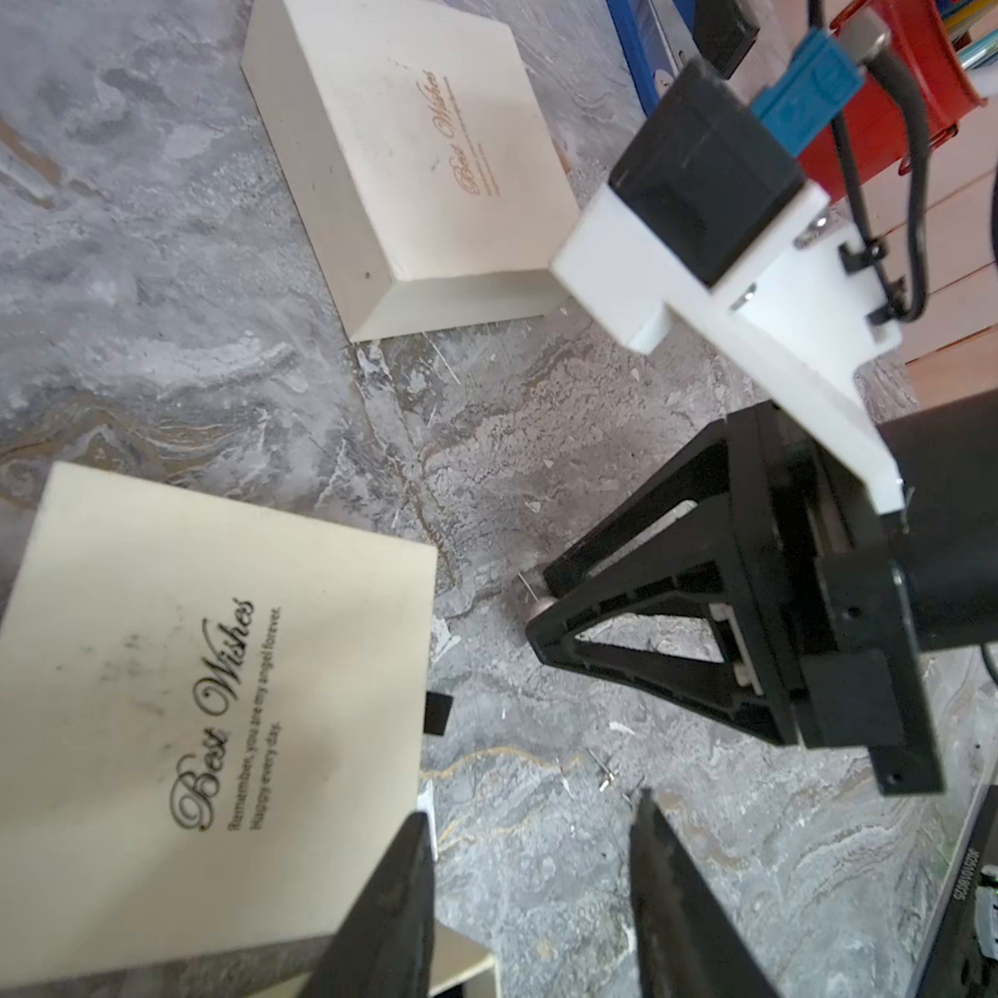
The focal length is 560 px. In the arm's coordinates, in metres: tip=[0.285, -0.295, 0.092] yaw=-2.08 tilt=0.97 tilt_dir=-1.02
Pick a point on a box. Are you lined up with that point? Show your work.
Box: pixel (394, 98)
Where the gripper would land if lowered straight down: (425, 800)
Gap right in the image ≈ -0.025 m
Gap up in the image ≈ 0.181 m
Image right, in the arm's axes = (cos(yaw), sin(yaw)) = (cos(-2.08), sin(-2.08)) = (-0.487, -0.873)
Image up, in the arm's axes = (-sin(yaw), cos(yaw)) = (0.873, -0.487)
Move = gap right · image right + gap up · image up = -0.025 · (-0.487, -0.873) + 0.181 · (0.873, -0.487) = (0.170, -0.066) m
Goal = tip + move = (0.285, -0.295) + (0.170, -0.066) = (0.455, -0.361) m
Length of the move = √(0.170² + (-0.066)²) = 0.182 m
Lined up (within 0.02 m)? 0.182 ≥ 0.02, so no
